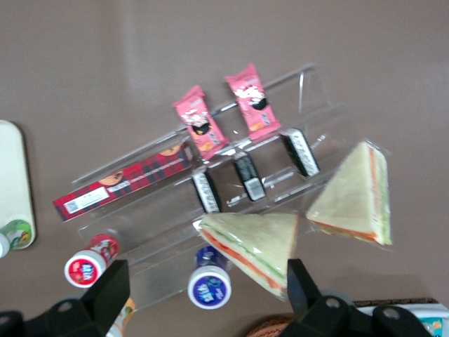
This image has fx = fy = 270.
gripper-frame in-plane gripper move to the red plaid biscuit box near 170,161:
84 mm to the left, 28 mm up.
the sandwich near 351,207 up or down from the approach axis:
Down.
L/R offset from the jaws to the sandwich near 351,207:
170 mm to the right.
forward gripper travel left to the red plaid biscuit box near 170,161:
292 mm.
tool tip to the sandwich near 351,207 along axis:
194 mm.
